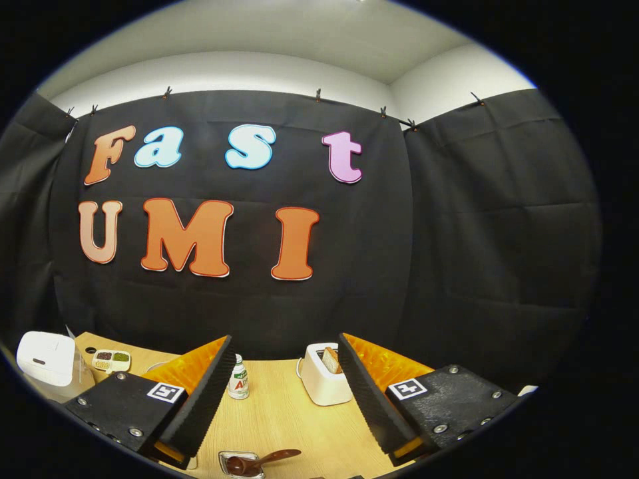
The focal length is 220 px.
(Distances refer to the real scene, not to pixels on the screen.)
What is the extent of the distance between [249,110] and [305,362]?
1.13m

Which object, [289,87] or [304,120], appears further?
[289,87]

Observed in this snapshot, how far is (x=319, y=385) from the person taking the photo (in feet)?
1.42

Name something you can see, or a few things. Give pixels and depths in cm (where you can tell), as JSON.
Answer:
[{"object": "toaster", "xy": [321, 382], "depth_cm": 42.9}, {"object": "divided dish", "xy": [112, 360]}, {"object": "small bottle", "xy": [237, 377], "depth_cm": 42.6}, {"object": "wooden table", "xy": [282, 412]}]

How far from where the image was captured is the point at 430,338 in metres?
0.74

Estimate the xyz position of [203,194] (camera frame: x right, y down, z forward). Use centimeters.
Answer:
(-42.4, -19.5, 69.7)

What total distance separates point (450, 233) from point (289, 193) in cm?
70.5

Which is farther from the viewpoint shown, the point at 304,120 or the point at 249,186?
the point at 304,120

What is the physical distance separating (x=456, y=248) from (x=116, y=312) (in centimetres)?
150.7

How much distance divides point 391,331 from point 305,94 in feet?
4.88

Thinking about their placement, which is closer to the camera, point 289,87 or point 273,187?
point 273,187

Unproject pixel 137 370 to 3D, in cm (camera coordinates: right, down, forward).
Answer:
(-60.0, 52.9, 39.3)

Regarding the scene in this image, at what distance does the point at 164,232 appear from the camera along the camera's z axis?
648mm

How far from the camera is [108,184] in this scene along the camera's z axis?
21.68 inches

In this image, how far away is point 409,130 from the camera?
105.7 cm

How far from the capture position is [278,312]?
78.8 centimetres

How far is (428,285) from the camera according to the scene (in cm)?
84.6

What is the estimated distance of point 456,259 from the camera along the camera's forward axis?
0.75m
